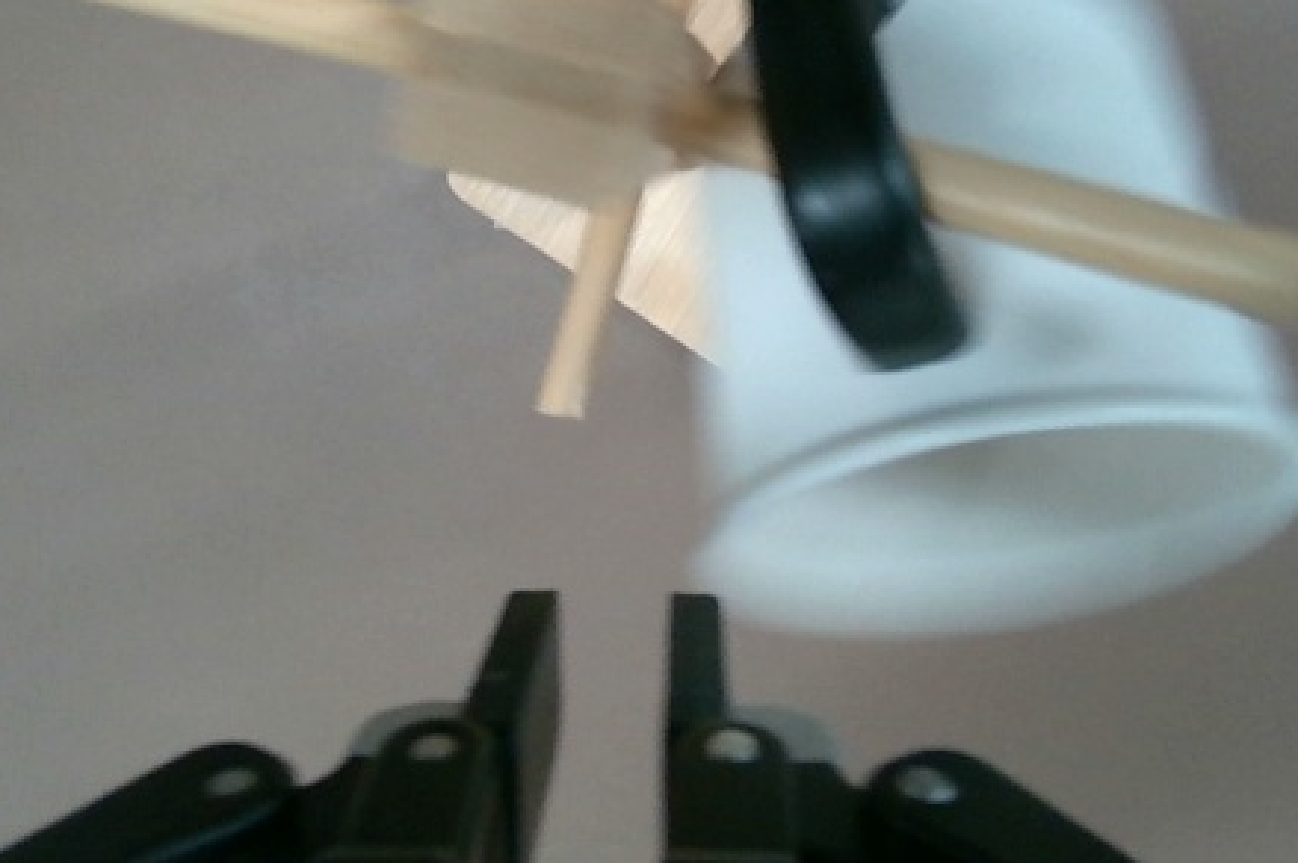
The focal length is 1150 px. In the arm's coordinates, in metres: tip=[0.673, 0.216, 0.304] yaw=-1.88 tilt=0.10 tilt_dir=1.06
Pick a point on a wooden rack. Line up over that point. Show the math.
Wooden rack: pixel (616, 96)
Where the gripper would land: (731, 366)
Offset right in the image ≈ 0.008 m, ignoring height (the point only appears left of the landing spot because of the viewpoint)
Offset up in the image ≈ 0.083 m
Image right, in the arm's axes = (cos(yaw), sin(yaw)) = (cos(-1.88), sin(-1.88)) = (-0.304, -0.953)
Image up, in the arm's axes = (-sin(yaw), cos(yaw)) = (0.953, -0.304)
Move = offset right * image right + offset up * image up = 0.008 * (-0.304, -0.953) + 0.083 * (0.953, -0.304) = (0.077, -0.033) m
Goal = tip + move = (0.673, 0.216) + (0.077, -0.033) = (0.750, 0.183) m
Length of the move = sqrt(0.077^2 + (-0.033)^2) = 0.084 m
Lined up to begin with (within 0.02 m)? 0.084 >= 0.02, so no
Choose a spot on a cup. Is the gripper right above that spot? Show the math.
Cup: pixel (1024, 344)
Where the gripper would land: (731, 366)
Offset right in the image ≈ 0.059 m
Offset up in the image ≈ 0.051 m
Image right, in the arm's axes = (cos(yaw), sin(yaw)) = (cos(-1.88), sin(-1.88)) = (-0.304, -0.953)
Image up, in the arm's axes = (-sin(yaw), cos(yaw)) = (0.953, -0.304)
Move = offset right * image right + offset up * image up = 0.059 * (-0.304, -0.953) + 0.051 * (0.953, -0.304) = (0.031, -0.072) m
Goal = tip + move = (0.673, 0.216) + (0.031, -0.072) = (0.704, 0.144) m
Length of the move = sqrt(0.031^2 + (-0.072)^2) = 0.078 m
Lined up (within 0.02 m)? 0.078 >= 0.02, so no
